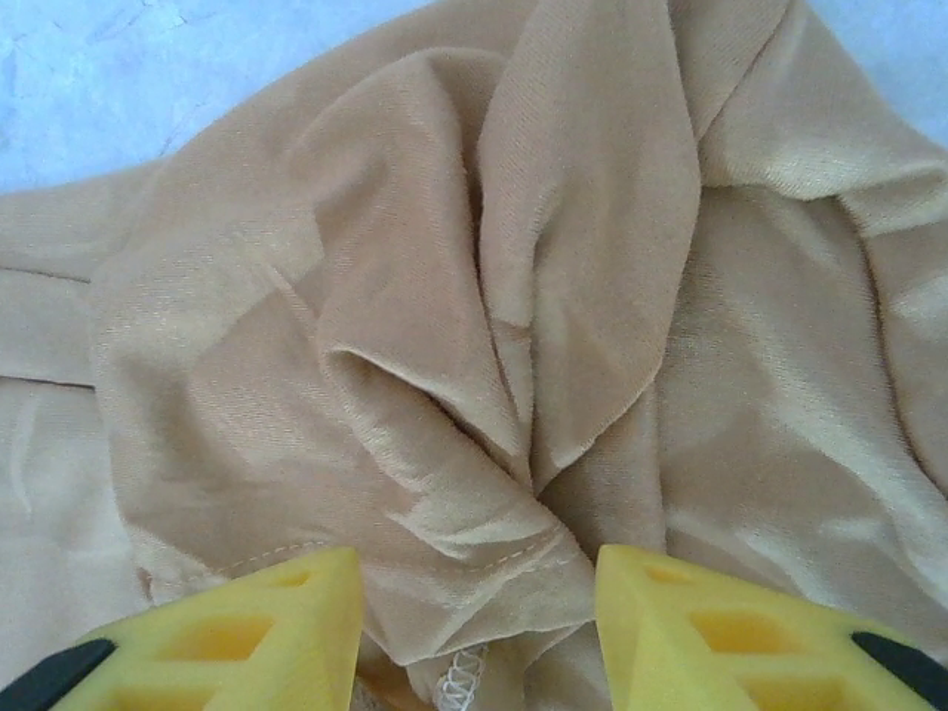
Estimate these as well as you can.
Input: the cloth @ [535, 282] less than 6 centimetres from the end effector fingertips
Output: Yes
